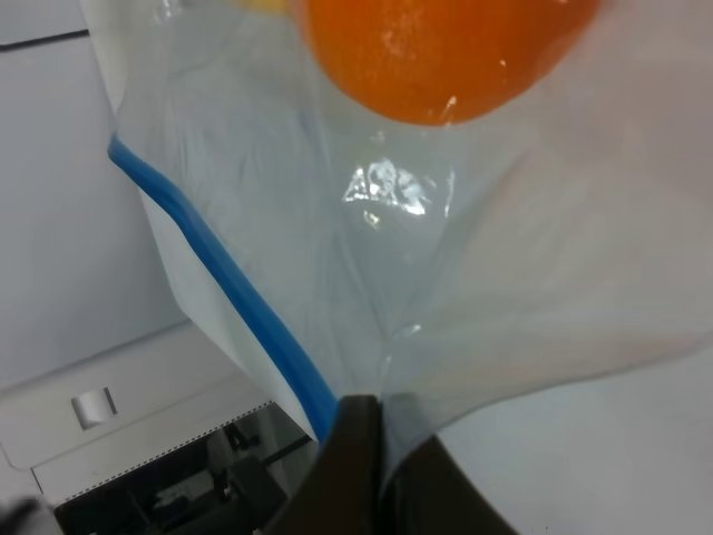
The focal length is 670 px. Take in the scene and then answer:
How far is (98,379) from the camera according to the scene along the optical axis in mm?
1100

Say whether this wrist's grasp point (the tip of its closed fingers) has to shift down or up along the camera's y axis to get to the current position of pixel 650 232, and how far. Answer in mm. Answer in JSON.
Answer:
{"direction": "up", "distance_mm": 41}

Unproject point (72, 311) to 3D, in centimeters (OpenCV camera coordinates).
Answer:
(-33.9, 4.8, 81.7)

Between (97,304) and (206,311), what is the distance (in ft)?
0.84

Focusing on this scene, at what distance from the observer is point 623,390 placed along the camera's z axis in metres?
0.20

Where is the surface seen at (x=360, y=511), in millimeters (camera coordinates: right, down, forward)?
(1, 29, 82)

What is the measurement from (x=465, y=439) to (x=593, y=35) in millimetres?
182

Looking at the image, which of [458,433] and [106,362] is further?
[106,362]

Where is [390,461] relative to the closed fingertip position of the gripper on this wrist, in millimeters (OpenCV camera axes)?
(0, -4, -25)

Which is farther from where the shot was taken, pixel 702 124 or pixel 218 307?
pixel 218 307

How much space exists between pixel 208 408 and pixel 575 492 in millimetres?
1079

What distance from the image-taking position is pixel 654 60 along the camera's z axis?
0.516 ft

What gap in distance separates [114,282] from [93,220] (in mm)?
93

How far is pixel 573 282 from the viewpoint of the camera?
8.15 inches

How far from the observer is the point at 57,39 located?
2.134 feet

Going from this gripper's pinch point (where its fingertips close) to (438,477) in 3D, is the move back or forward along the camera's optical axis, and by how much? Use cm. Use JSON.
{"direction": "back", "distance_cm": 3.1}

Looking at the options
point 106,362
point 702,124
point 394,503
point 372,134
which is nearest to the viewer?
point 394,503

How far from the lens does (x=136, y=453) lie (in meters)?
1.22

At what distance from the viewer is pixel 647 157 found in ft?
0.55

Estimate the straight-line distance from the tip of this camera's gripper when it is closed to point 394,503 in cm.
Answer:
2.9

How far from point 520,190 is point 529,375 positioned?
69mm

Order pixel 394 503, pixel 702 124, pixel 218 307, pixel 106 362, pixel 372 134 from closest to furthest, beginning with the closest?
pixel 394 503, pixel 702 124, pixel 372 134, pixel 218 307, pixel 106 362

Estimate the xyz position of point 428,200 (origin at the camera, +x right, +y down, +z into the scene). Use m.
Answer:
(0.029, -0.028, 0.257)

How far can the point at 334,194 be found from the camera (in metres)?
0.31

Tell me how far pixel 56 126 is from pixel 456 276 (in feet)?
1.88

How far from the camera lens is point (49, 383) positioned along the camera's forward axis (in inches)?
41.77
